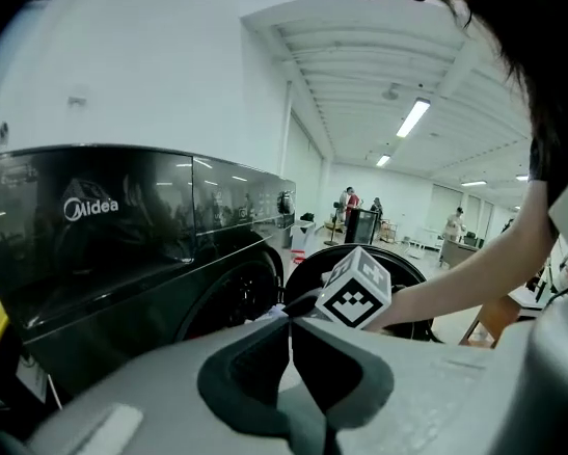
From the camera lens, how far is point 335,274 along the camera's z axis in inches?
7.08

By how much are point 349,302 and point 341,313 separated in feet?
0.057

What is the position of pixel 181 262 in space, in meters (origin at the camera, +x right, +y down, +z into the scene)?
(-0.117, 0.038, 0.158)

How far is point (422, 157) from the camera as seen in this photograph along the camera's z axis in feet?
10.709

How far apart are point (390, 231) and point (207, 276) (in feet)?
18.707

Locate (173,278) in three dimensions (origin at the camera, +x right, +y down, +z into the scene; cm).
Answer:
(-12.4, 5.5, 15.0)

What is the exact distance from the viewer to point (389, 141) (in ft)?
10.336

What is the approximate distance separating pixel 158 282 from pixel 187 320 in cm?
8.3

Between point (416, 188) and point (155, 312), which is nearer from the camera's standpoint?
point (155, 312)

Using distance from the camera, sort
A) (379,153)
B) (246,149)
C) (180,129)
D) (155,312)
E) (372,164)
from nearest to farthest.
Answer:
(155,312) → (180,129) → (246,149) → (379,153) → (372,164)

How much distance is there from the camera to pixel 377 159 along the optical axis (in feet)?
14.120

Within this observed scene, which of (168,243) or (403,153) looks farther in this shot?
(403,153)

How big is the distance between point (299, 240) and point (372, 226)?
1880mm

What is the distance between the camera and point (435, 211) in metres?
4.074

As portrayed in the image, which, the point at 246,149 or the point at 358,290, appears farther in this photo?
the point at 246,149

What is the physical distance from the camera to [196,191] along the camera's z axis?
0.167 metres

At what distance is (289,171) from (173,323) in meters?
2.680

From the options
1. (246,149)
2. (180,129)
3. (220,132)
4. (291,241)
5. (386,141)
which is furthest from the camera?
(386,141)

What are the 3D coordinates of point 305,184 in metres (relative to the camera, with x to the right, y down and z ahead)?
(0.509, -1.024, 3.631)

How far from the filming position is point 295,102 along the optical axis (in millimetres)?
2129

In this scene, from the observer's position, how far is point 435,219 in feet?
13.399

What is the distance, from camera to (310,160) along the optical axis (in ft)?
12.080

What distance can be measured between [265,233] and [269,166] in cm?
160.8
